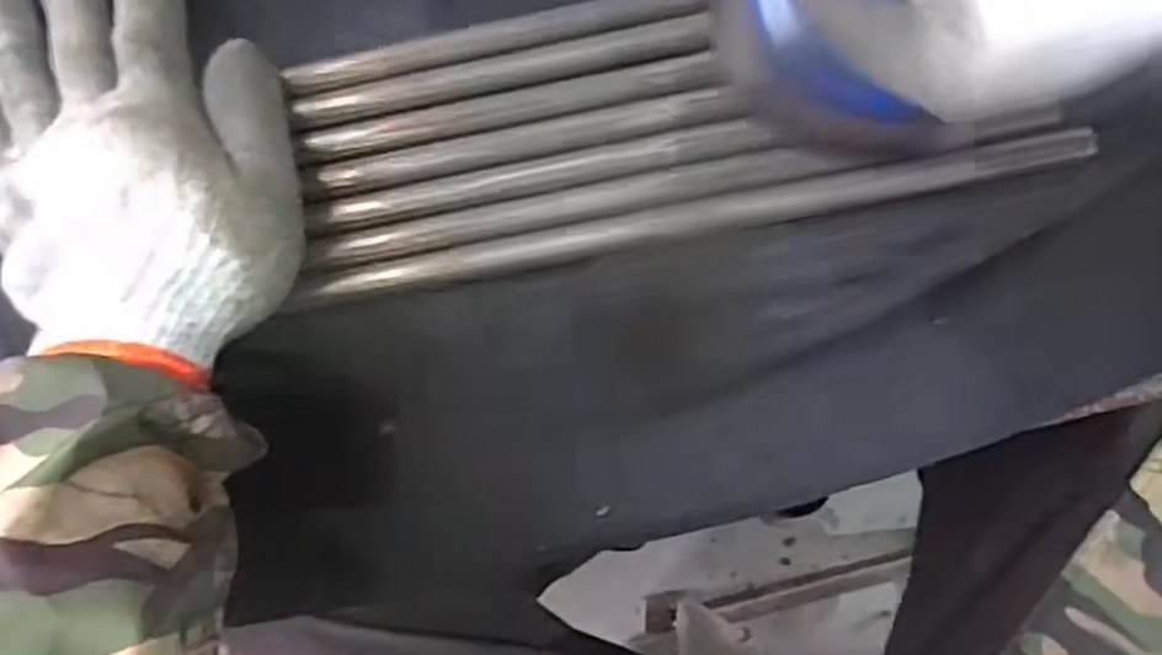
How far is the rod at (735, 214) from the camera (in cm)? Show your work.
Endpoints: (291, 295), (1094, 143)
Actual size ~ 31.2 cm
Apparent size = sqrt((1094 - 291)**2 + (295 - 143)**2) = 817 px
Focal length ~ 830 px
Distance = focal length * actual size / apparent size = 830 * 31.2 / 817 = 31.7 cm
